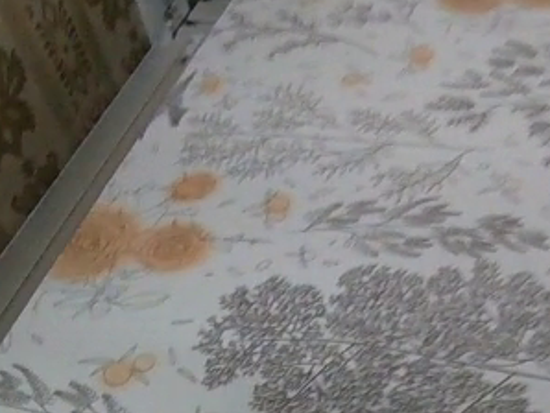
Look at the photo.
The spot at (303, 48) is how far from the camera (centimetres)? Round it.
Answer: 43
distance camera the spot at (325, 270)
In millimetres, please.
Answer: 308
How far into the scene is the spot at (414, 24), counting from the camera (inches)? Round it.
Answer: 17
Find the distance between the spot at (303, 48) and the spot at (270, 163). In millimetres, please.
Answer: 99
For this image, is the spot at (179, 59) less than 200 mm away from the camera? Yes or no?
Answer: No
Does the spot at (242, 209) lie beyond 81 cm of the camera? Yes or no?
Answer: No
